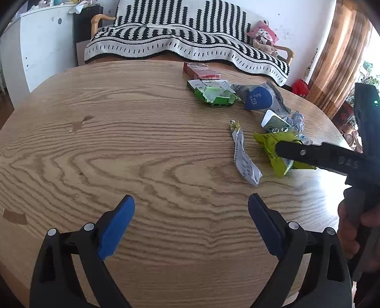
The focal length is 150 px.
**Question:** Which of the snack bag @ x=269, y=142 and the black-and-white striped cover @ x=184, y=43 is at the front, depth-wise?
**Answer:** The snack bag.

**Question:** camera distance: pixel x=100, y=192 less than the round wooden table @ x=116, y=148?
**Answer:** Yes.

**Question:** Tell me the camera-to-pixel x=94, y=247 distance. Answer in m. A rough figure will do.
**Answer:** 0.05 meters.

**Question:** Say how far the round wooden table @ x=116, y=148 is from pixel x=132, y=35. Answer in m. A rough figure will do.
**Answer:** 0.97 meters.

